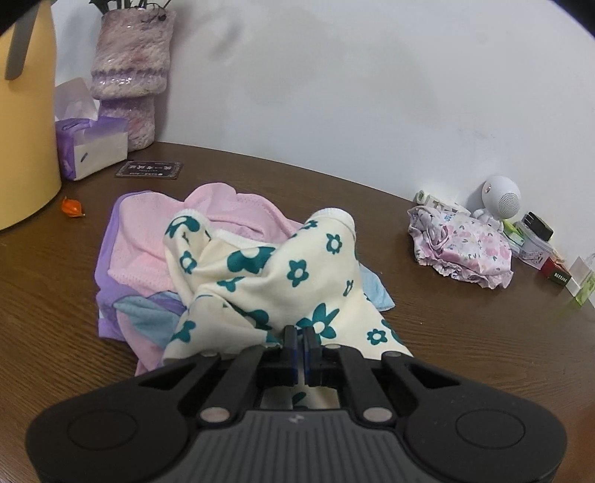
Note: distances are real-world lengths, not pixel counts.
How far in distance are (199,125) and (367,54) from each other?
311 millimetres

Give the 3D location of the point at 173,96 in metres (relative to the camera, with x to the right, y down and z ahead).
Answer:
(-0.220, -0.306, 0.385)

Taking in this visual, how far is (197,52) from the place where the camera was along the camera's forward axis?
0.336 meters

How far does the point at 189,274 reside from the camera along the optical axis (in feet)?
0.460

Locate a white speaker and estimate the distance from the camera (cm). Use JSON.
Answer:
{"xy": [502, 198], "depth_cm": 38.3}

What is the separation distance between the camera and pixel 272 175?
0.389 m

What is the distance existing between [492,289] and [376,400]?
337mm

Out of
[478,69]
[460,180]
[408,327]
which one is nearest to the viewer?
[408,327]

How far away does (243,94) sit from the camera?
1.270 feet

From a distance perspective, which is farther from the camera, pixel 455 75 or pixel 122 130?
pixel 455 75

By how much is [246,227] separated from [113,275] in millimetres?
107

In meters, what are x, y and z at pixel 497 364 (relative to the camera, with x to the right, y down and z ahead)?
(0.196, 0.095, 0.204)

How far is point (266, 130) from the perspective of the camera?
1.398ft

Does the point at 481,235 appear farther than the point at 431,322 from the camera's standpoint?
Yes

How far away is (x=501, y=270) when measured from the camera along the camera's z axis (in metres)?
0.289

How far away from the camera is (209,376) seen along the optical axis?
8.0 cm

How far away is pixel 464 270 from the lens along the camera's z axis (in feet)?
0.961

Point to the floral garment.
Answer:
(283, 274)

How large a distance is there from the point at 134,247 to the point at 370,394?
0.189 metres

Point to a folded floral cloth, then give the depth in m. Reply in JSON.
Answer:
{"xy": [461, 248], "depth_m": 0.288}
